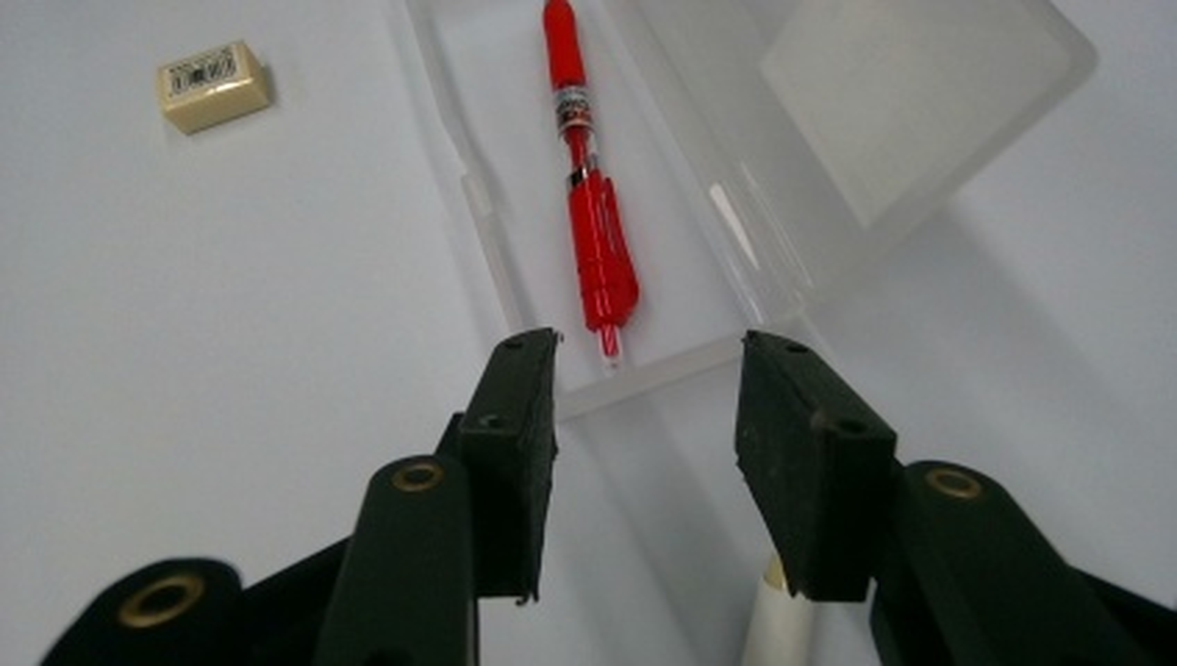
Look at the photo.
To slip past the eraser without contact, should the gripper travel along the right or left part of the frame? Right
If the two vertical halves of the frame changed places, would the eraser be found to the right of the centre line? Yes
